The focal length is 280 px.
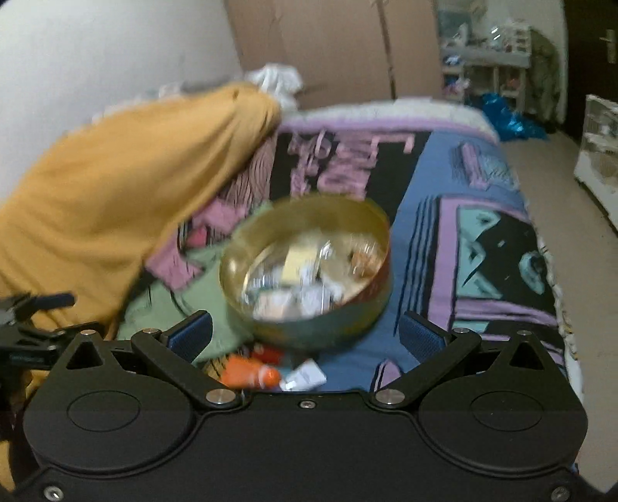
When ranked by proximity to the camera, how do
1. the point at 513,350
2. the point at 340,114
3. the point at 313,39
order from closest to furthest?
the point at 513,350
the point at 340,114
the point at 313,39

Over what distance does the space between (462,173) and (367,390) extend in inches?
20.21

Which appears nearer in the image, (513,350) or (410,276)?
(513,350)

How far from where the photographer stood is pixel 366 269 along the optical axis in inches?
17.30

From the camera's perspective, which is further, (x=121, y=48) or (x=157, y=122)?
(x=121, y=48)

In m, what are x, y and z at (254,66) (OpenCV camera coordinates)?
(-0.455, -1.515, 2.123)

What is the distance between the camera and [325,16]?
5.499 feet

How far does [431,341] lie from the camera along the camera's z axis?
0.10 metres

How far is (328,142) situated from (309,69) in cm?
161.4

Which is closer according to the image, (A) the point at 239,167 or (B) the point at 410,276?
(B) the point at 410,276

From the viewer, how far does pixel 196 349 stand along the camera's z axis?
0.11 meters

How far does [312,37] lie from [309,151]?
5.463 feet

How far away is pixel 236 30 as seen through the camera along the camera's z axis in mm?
1906

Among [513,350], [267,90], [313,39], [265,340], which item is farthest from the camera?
[313,39]

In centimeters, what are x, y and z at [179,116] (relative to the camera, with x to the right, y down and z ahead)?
(-37.7, -37.2, 73.0)

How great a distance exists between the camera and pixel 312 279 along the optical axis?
433 millimetres

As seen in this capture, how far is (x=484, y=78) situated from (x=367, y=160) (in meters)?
2.19

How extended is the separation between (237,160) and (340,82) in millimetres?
1681

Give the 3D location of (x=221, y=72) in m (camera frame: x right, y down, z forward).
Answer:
(-0.673, -1.332, 1.910)

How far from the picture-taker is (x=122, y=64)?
106.4cm

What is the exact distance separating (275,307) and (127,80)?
1517 millimetres

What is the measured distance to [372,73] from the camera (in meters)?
1.91

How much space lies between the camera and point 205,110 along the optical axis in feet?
2.50
